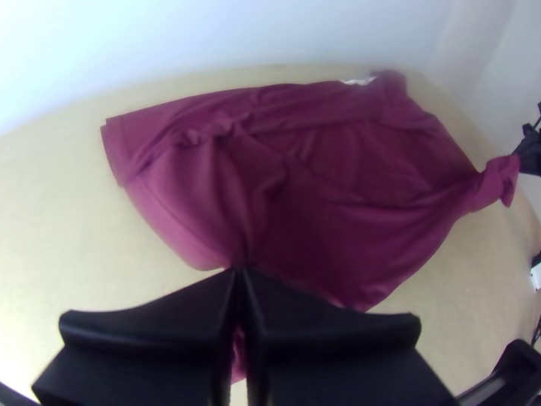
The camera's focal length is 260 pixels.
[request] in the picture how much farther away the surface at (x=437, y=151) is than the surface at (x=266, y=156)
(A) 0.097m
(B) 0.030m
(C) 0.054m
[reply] (A)
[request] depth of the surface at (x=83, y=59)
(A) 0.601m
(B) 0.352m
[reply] (B)
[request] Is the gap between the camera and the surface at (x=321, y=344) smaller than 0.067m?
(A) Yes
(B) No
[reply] (A)
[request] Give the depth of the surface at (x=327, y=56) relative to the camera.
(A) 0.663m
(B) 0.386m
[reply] (A)
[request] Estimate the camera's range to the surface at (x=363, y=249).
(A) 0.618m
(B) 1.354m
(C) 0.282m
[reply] (C)
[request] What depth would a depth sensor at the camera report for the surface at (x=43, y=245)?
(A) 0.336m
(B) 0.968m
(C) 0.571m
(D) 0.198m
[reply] (D)
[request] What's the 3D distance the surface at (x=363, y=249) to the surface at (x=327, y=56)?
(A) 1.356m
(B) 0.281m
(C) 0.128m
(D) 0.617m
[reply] (D)
